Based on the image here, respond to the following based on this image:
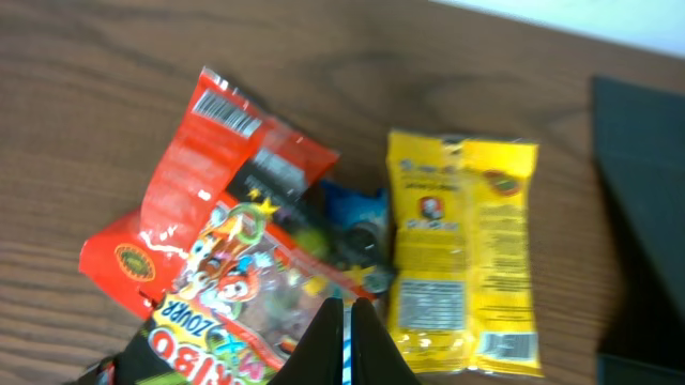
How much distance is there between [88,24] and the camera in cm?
27.5

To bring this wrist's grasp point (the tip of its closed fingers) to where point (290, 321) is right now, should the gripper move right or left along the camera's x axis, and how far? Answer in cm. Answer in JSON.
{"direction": "left", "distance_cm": 3.0}

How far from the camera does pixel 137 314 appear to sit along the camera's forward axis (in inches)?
8.55

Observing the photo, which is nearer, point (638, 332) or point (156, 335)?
point (156, 335)

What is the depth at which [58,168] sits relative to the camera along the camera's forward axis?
0.246 m

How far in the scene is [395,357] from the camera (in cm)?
6.2

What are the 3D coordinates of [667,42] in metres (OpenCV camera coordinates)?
(0.323, -0.151, 0.346)

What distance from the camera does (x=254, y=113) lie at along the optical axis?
24.3cm

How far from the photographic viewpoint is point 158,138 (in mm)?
260

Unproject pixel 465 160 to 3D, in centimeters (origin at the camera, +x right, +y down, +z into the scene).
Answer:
(9.1, -2.4, 26.3)

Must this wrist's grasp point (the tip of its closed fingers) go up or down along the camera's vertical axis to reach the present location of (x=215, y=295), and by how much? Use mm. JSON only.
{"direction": "down", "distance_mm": 27}

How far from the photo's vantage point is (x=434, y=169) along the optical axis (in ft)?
0.839

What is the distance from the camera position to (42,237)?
235 millimetres

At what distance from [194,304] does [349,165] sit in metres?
0.145

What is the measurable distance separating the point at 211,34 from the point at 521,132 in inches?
10.87

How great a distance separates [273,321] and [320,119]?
0.517ft

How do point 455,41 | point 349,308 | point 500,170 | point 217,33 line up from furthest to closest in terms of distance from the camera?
point 455,41 > point 217,33 > point 500,170 > point 349,308

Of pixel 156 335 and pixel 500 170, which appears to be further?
pixel 500 170

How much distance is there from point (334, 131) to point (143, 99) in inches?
5.86

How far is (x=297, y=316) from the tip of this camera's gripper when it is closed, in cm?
11.0

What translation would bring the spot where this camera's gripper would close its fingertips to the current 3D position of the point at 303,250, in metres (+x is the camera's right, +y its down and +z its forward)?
(-0.024, 0.001, 0.111)

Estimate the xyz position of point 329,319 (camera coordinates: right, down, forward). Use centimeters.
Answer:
(-0.4, 2.8, 7.8)

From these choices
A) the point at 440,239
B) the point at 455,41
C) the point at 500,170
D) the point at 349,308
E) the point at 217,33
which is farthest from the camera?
the point at 455,41

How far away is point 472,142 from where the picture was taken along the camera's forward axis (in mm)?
271

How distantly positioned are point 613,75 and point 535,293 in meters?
0.228

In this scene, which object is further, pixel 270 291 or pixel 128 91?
pixel 128 91

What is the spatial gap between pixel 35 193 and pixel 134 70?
4.46 inches
